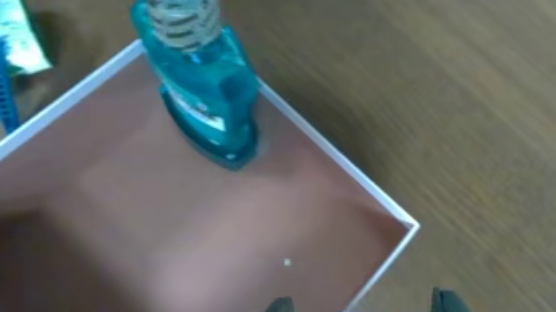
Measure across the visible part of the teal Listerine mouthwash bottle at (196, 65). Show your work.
True span ≈ 4.5 cm
Edges: (162, 80), (241, 47)
Span in pixels = √((241 - 162)² + (80 - 47)²) = 86 px
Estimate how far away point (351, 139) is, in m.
0.41
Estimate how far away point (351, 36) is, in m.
0.44
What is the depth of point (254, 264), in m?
0.36
